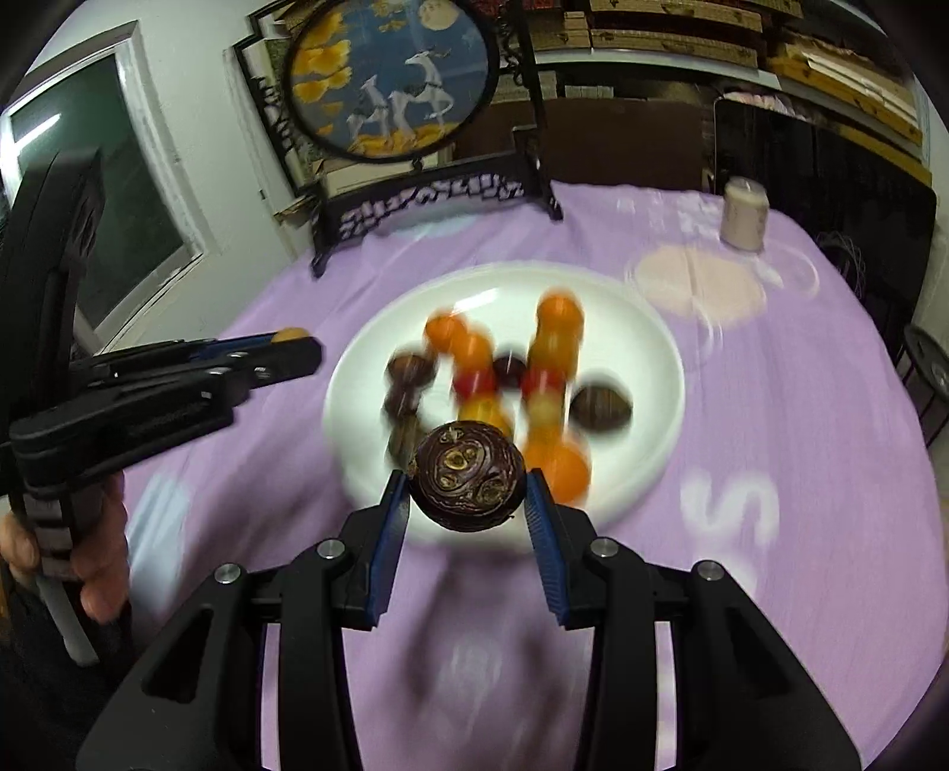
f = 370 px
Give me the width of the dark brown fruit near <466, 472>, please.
37 millimetres
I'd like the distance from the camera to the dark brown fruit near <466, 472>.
112 millimetres
